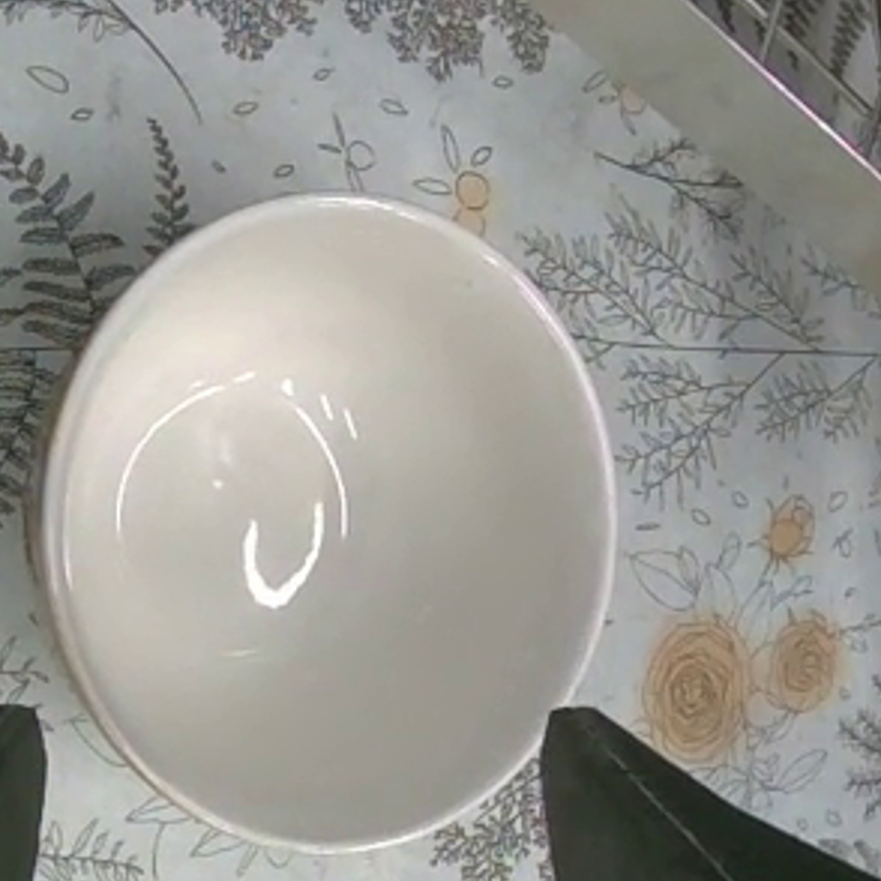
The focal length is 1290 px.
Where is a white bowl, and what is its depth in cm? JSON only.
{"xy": [325, 489], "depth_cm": 29.0}
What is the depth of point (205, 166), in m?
0.274
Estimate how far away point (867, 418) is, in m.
0.377
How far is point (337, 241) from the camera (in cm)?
23.1
